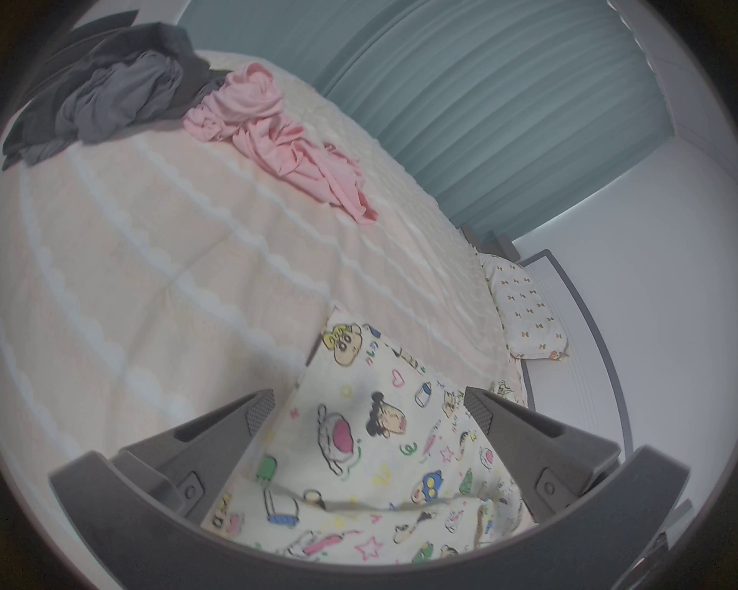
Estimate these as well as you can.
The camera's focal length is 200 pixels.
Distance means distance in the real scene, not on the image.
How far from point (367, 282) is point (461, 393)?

around 24.7 centimetres

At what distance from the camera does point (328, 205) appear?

around 29.0 centimetres

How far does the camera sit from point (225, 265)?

around 15.1 centimetres

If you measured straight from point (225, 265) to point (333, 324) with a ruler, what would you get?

around 11.3 centimetres

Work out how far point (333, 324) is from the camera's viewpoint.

around 19.0 centimetres

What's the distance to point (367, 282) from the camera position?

around 27.0 centimetres

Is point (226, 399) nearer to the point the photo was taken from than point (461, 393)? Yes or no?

yes

